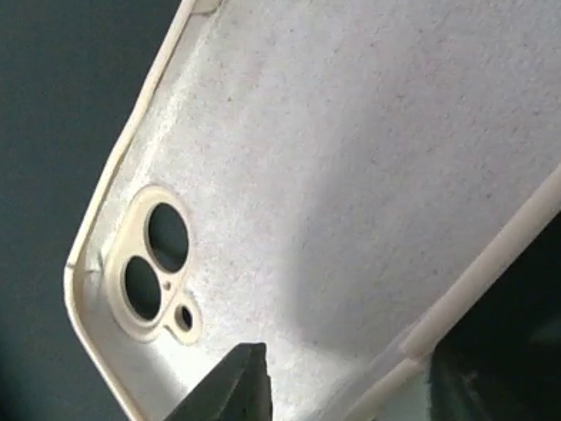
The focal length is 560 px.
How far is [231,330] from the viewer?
5.01 inches

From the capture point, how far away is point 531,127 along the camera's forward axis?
8.4 cm

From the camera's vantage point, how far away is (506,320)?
9.5cm

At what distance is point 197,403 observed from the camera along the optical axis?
7.3cm

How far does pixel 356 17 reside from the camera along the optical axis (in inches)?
3.82

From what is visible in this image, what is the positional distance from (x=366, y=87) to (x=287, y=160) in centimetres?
2.2

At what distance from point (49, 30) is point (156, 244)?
0.202 feet

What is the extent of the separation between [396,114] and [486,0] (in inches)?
0.94

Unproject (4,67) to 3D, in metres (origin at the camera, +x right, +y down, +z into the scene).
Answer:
(-0.075, -0.039, 0.158)

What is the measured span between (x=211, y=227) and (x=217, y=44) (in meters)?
0.039

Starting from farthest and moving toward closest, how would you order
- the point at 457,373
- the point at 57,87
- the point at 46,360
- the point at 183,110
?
the point at 46,360 → the point at 57,87 → the point at 183,110 → the point at 457,373

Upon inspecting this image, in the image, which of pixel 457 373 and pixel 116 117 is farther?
pixel 116 117

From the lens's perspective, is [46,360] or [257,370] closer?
[257,370]

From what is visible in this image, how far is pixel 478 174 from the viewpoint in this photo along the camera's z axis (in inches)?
3.55

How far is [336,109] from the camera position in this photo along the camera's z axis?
10.3 cm

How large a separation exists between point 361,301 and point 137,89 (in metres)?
0.071

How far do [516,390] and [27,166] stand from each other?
0.449ft

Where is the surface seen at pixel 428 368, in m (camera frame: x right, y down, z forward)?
(0.027, 0.028, 0.099)

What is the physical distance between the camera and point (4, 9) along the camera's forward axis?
0.153m

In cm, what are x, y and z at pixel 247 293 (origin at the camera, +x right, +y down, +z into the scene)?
(-0.7, 1.8, 12.3)

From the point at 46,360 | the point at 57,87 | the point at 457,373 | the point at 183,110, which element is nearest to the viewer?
the point at 457,373

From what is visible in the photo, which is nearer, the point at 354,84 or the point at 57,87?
the point at 354,84

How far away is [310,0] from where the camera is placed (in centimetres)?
10.1
